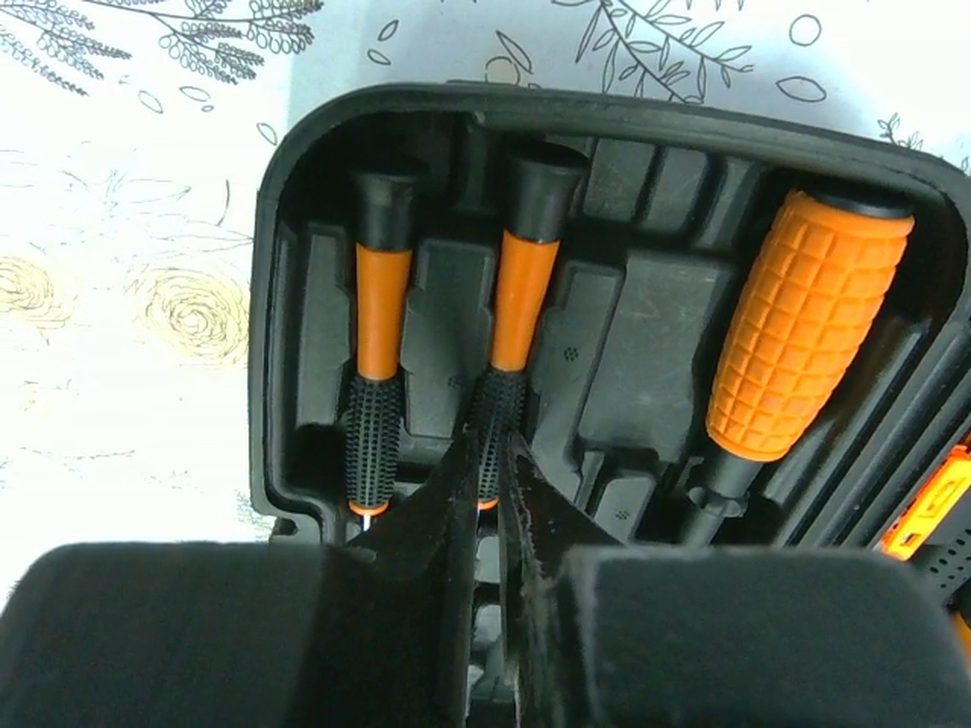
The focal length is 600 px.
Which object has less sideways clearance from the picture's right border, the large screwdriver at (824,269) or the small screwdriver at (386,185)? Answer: the large screwdriver
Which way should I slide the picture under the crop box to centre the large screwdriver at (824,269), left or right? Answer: left
